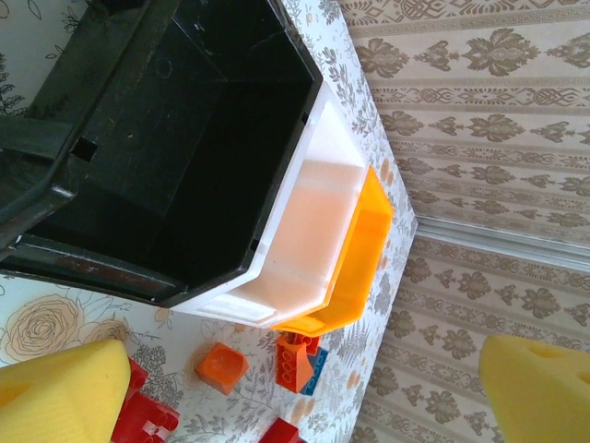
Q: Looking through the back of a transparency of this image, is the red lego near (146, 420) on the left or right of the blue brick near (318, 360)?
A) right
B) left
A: A)
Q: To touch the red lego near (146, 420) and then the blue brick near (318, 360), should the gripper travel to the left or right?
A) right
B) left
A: A)
